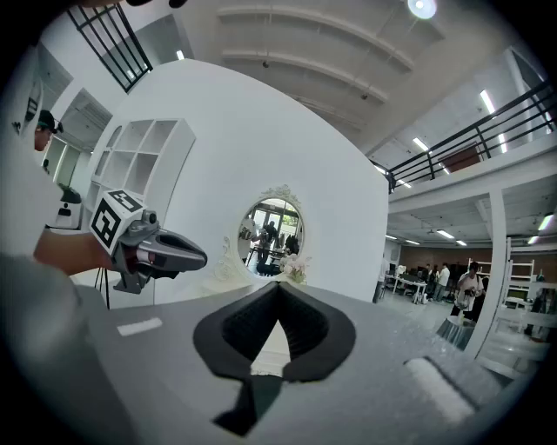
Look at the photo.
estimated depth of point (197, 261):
17.5 cm
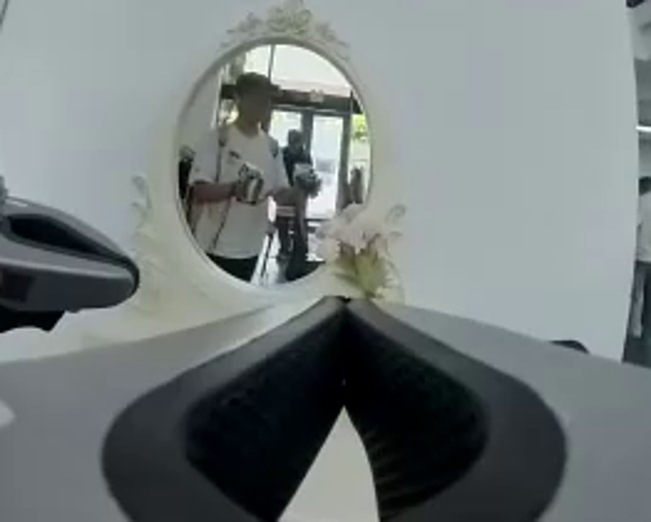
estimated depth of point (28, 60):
70.1 cm
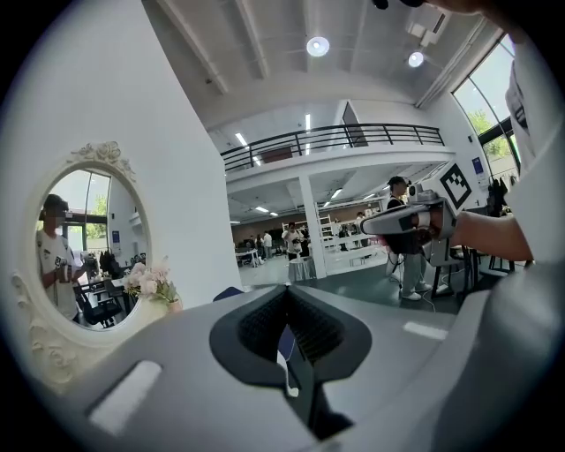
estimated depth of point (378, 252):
378.9 cm
